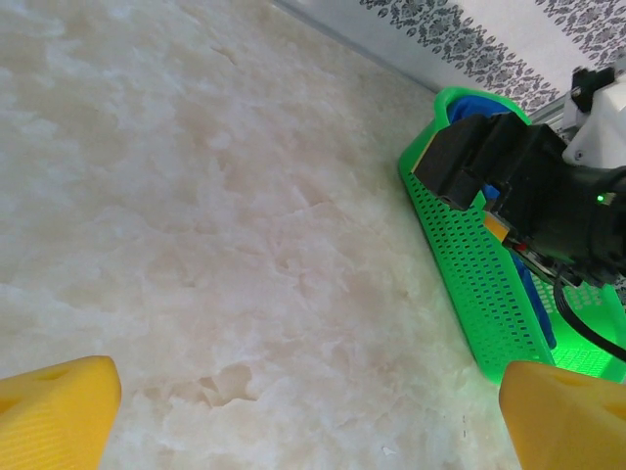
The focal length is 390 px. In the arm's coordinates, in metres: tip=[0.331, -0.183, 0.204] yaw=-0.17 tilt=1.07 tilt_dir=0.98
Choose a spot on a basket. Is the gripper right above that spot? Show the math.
Basket: pixel (474, 284)
Going straight down, the gripper lands at: (119, 409)
Gap right in the image ≈ 0.323 m
Gap up in the image ≈ 0.137 m
Image right, in the arm's axes = (cos(yaw), sin(yaw)) = (cos(-0.17), sin(-0.17)) = (0.986, -0.169)
Image up, in the arm's axes = (-sin(yaw), cos(yaw)) = (0.169, 0.986)
Move = gap right · image right + gap up · image up = 0.323 · (0.986, -0.169) + 0.137 · (0.169, 0.986) = (0.342, 0.080) m
Target = tip + move = (0.331, -0.183) + (0.342, 0.080) = (0.673, -0.103) m
Length of the move = √(0.342² + 0.080²) = 0.351 m
Lined up (within 0.02 m)? 0.351 ≥ 0.02, so no
